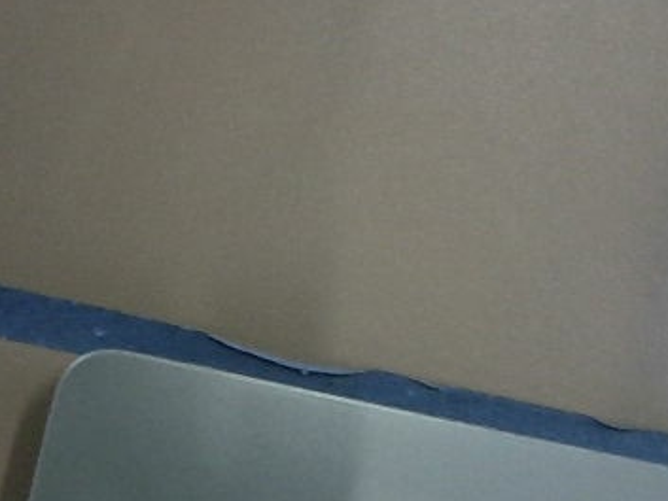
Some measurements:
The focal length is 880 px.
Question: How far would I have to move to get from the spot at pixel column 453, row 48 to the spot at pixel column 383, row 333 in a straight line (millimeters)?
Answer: 64 millimeters

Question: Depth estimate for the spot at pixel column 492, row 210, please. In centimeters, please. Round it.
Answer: 19 centimeters

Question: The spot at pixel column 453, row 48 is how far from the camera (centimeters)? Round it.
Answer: 19 centimeters

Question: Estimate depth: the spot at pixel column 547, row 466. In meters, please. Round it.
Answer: 0.18 meters

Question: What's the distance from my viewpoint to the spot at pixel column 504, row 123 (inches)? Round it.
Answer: 8 inches

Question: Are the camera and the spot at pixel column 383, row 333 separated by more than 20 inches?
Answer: No

